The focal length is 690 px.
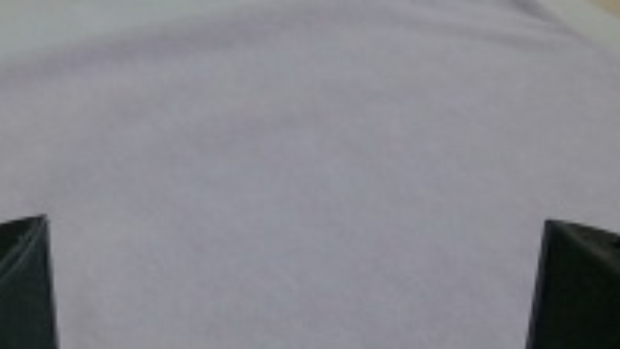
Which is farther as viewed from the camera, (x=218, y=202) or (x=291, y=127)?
(x=291, y=127)

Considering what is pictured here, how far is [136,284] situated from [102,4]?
0.178 meters

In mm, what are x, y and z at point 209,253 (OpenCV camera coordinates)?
(-33, 25, 217)

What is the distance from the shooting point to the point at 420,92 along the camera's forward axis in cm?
33.4

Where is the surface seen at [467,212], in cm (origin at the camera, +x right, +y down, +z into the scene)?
(5.9, 1.5, 27.0)

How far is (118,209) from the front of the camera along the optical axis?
0.727 feet

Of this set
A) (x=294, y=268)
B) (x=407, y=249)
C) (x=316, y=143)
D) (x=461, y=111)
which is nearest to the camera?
(x=294, y=268)

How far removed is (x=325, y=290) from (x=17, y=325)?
0.474 feet

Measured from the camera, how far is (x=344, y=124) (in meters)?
0.297

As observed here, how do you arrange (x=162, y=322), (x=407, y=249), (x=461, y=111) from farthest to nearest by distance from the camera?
(x=461, y=111), (x=407, y=249), (x=162, y=322)

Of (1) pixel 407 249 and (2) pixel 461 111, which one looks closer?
(1) pixel 407 249

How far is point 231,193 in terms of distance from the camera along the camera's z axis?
0.795ft

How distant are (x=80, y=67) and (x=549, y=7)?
302mm

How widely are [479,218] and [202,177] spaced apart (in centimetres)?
10.7

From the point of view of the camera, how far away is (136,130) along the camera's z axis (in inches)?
10.09

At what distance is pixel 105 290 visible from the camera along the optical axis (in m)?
0.193

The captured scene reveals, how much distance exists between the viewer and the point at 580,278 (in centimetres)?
9.4

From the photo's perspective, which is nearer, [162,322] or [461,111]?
[162,322]

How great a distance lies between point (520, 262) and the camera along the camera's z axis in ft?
0.835

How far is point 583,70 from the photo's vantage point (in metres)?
0.400

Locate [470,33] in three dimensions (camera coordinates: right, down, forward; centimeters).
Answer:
(8.7, -7.8, 40.2)

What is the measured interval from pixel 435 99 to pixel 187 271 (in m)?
0.172

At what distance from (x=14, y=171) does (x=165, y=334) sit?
3.25 inches
